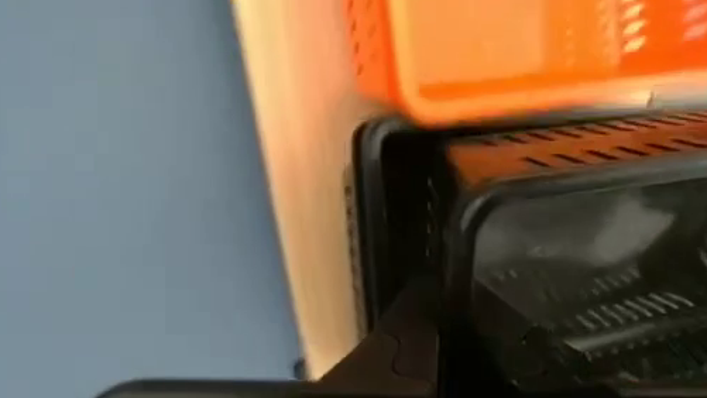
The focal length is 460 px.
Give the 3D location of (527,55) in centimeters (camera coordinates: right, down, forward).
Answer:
(7.4, -6.1, 18.9)

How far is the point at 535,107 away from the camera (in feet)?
0.468

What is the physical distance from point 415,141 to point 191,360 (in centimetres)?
14.5

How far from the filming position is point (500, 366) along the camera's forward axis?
6.0 centimetres

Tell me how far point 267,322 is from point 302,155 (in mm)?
91

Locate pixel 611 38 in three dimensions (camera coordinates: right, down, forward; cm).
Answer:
(11.0, -6.8, 18.6)

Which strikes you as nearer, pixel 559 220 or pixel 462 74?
pixel 559 220

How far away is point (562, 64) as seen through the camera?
190 millimetres

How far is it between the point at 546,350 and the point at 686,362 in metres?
0.120

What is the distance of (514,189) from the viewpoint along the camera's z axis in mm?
76

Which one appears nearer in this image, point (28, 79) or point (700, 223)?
point (700, 223)

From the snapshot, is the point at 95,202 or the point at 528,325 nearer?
the point at 528,325

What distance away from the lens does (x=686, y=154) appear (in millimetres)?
84

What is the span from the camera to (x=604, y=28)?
0.610ft

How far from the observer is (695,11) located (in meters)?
0.162

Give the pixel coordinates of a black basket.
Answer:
[391,163]

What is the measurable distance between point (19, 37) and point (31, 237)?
0.246ft

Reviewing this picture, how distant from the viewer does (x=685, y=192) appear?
0.143 metres
